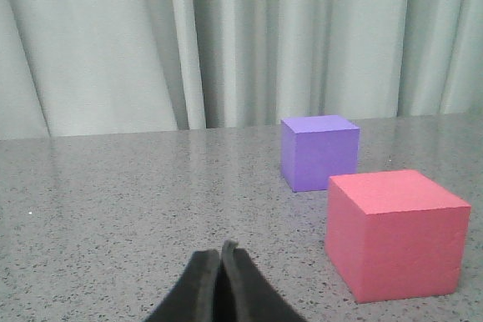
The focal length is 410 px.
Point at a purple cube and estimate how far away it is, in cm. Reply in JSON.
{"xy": [318, 152], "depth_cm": 38.3}
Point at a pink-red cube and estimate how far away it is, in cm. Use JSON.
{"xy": [393, 234], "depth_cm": 22.6}
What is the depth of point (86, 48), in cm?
59.8
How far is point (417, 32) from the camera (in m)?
0.631
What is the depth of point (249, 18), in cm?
62.0
